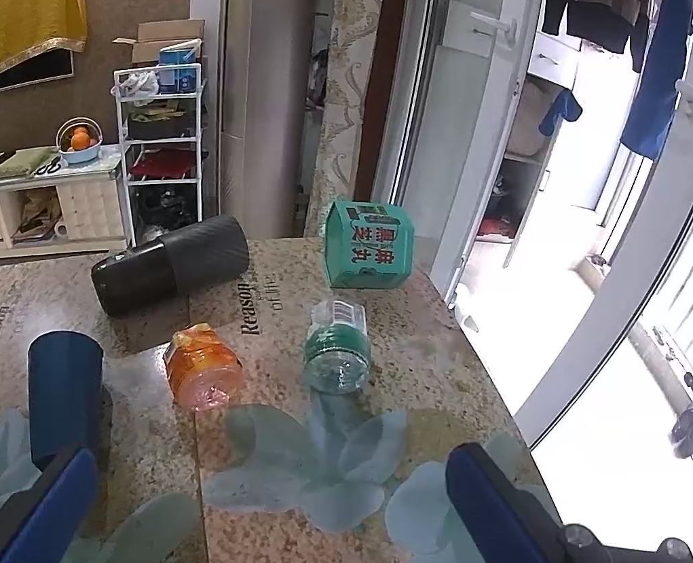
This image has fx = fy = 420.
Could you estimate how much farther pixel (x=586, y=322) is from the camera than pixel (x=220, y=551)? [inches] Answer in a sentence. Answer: That's about 15.9 inches.
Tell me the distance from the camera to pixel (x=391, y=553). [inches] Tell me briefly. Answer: About 11.1 inches.
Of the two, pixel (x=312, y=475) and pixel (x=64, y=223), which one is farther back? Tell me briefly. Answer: Pixel (x=64, y=223), by depth.
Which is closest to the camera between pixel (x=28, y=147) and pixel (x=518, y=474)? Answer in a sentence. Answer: Pixel (x=518, y=474) is nearer the lens.
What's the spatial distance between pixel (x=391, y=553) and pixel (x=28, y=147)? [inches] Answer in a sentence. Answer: It's about 86.5 inches.
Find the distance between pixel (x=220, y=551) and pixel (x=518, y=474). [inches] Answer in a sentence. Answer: That's roughly 11.4 inches.
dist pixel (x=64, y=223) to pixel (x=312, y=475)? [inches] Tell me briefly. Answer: approx 70.7 inches
